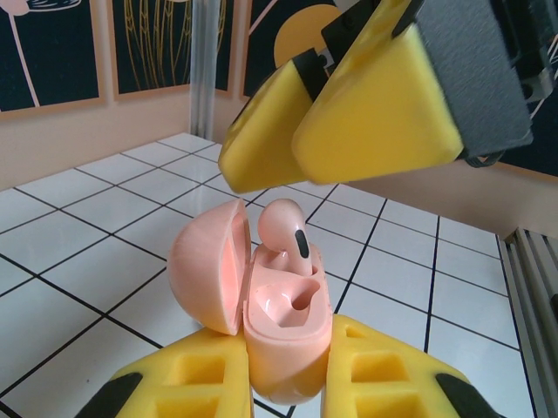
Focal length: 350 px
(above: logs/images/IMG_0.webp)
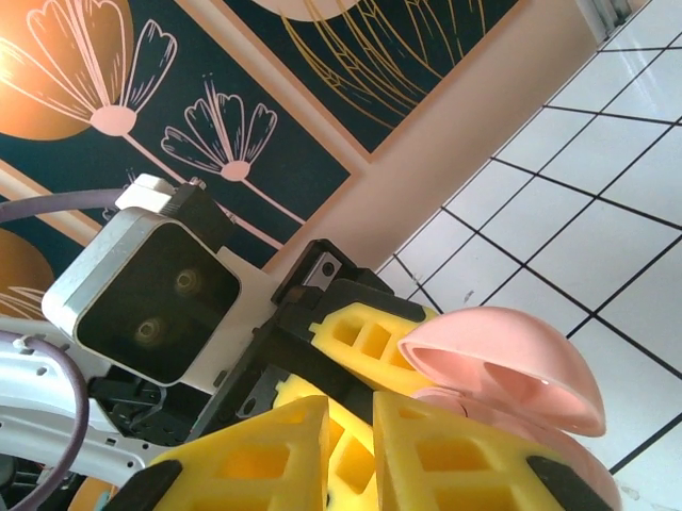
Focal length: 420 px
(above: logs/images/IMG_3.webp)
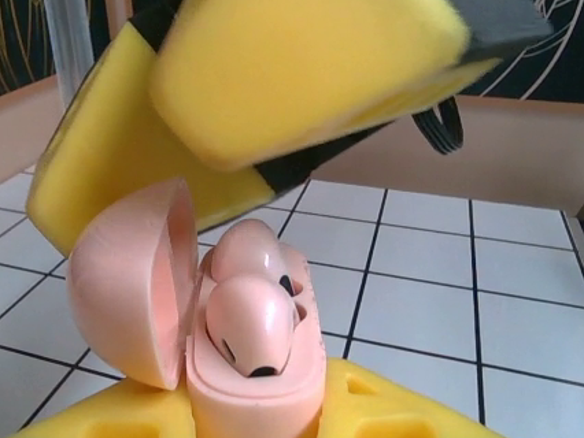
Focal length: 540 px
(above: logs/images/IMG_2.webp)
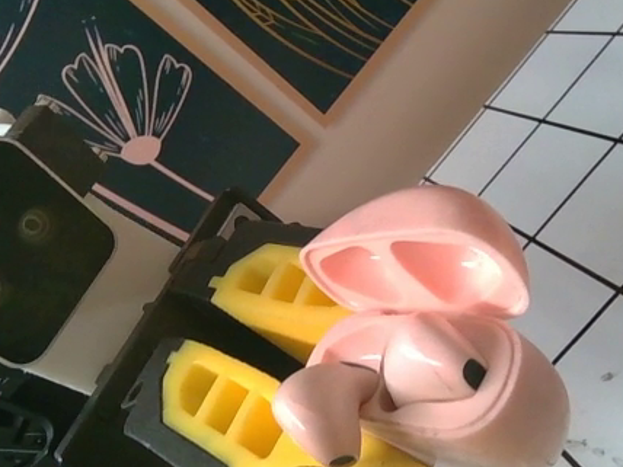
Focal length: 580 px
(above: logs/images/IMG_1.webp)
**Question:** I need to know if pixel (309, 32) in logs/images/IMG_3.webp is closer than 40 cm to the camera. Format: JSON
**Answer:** {"value": false}

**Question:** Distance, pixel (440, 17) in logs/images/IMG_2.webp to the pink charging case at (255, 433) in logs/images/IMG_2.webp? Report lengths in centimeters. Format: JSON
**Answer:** {"value_cm": 6}

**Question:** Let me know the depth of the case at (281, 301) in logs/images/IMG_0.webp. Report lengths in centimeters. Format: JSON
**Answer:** {"value_cm": 9}

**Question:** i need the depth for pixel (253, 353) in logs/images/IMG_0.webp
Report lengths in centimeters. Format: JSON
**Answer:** {"value_cm": 7}

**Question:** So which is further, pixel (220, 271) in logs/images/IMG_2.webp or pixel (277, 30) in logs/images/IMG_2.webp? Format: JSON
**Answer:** {"value": "pixel (220, 271) in logs/images/IMG_2.webp"}

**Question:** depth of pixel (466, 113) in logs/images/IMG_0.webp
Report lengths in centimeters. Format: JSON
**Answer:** {"value_cm": 8}

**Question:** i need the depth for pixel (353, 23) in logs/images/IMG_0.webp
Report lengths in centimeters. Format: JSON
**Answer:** {"value_cm": 14}

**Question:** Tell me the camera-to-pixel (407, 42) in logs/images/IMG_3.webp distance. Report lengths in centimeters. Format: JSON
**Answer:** {"value_cm": 60}

